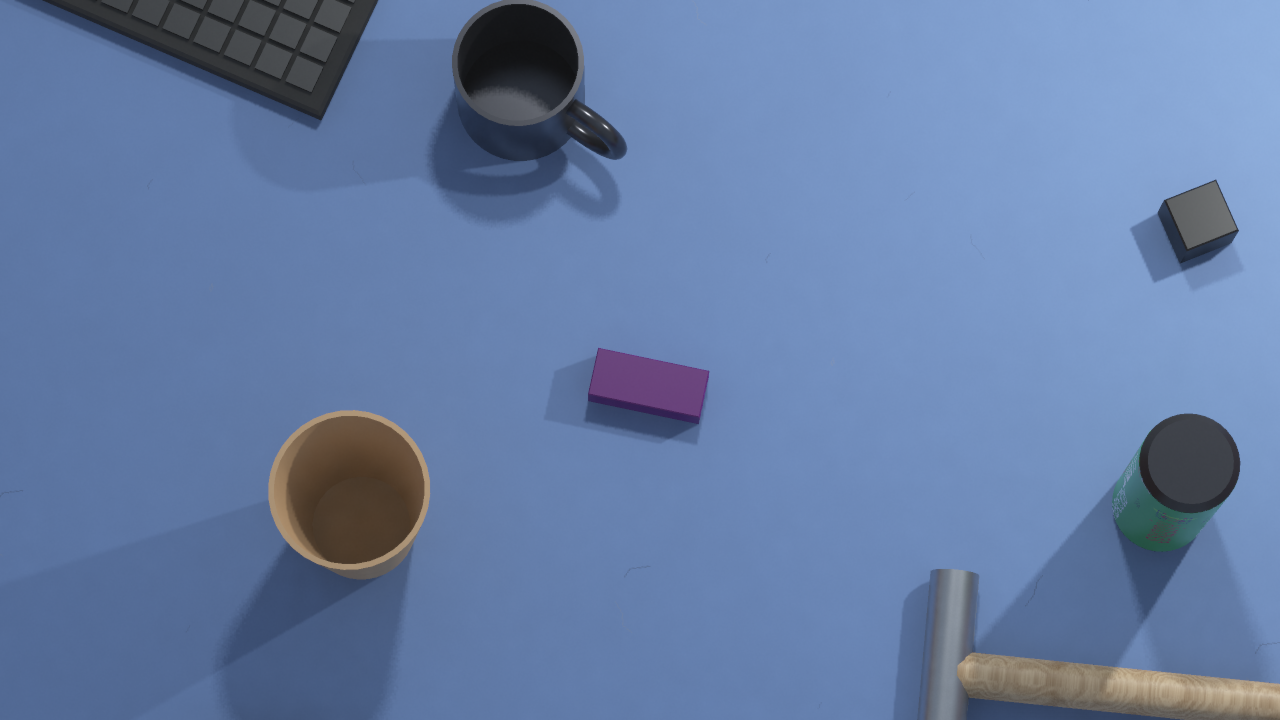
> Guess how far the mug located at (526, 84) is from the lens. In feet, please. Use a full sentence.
From the lens, the mug located at (526, 84) is about 7.9 feet away.
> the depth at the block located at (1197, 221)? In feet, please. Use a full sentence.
The block located at (1197, 221) is at a depth of 7.8 feet.
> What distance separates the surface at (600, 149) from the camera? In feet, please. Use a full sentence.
The surface at (600, 149) sits 7.8 feet from the camera.
